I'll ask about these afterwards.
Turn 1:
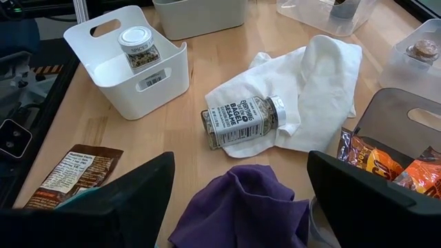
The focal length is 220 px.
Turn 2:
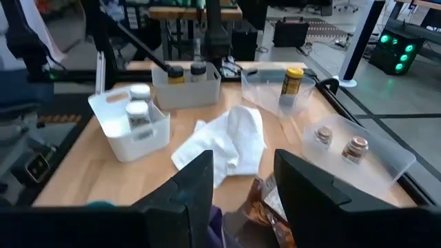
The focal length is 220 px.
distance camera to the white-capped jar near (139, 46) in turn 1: 29 cm
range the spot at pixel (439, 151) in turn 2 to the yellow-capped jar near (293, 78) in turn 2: 218 cm
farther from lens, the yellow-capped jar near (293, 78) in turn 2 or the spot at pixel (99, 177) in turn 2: The yellow-capped jar near (293, 78) in turn 2
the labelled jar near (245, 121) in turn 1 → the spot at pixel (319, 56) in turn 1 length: 15 cm
